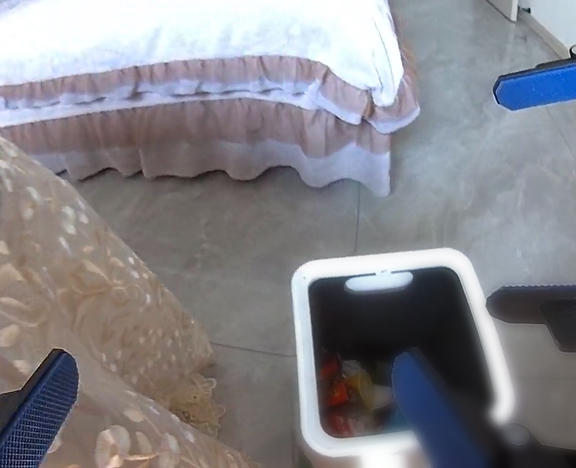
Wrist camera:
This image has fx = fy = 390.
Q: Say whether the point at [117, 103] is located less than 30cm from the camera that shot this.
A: no
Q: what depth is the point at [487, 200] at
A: ~87.9cm
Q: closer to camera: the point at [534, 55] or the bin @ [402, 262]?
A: the bin @ [402, 262]
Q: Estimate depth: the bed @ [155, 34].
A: ~66.2cm
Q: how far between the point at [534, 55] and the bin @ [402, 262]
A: ~186.2cm
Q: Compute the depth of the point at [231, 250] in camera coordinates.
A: ~82.2cm
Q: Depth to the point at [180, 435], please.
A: ~21.0cm
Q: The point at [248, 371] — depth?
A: ~64.1cm
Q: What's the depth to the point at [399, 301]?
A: ~46.9cm
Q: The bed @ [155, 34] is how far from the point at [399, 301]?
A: ~64.6cm
